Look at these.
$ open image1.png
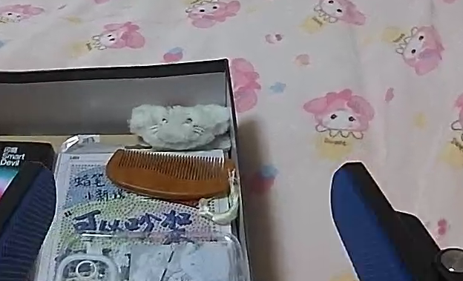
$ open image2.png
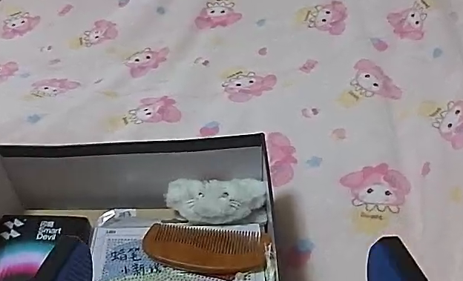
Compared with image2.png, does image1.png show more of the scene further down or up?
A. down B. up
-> A
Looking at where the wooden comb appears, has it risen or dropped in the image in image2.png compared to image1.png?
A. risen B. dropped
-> B
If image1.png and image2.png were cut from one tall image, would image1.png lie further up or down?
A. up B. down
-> B
